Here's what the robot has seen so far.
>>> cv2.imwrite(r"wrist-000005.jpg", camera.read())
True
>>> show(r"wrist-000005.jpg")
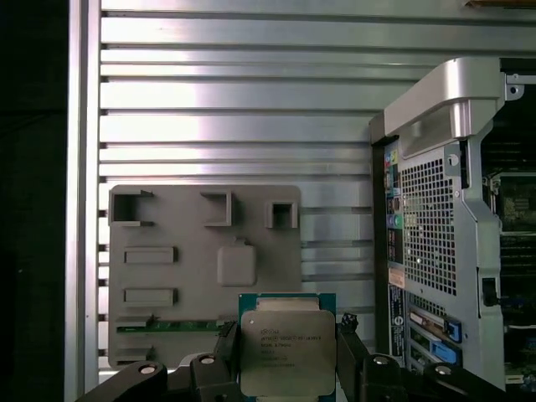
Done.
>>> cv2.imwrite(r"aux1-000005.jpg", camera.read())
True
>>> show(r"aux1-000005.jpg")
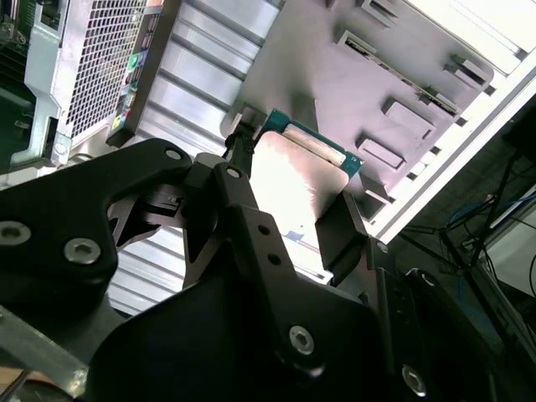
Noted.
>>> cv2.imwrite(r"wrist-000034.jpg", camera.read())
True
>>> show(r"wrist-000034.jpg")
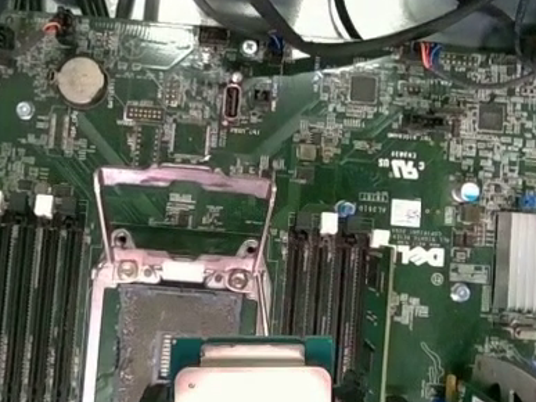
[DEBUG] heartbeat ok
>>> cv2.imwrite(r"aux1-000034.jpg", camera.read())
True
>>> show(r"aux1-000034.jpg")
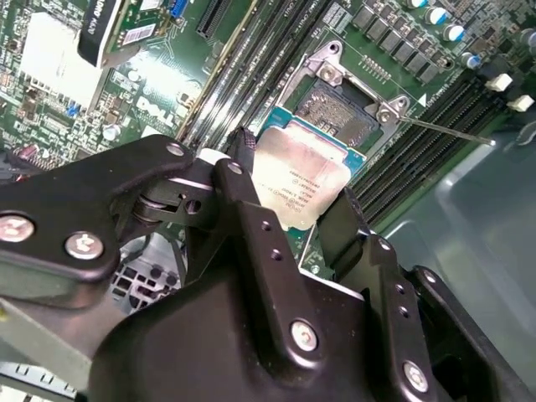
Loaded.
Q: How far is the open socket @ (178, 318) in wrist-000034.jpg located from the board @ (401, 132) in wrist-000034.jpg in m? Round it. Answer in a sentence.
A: That's roughly 0.13 m.
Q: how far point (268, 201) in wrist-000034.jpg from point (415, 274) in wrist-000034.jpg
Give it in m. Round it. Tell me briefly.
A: Roughly 0.07 m in a straight line.
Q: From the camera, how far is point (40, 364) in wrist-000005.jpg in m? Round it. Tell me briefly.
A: Roughly 1.15 m from the viewpoint.
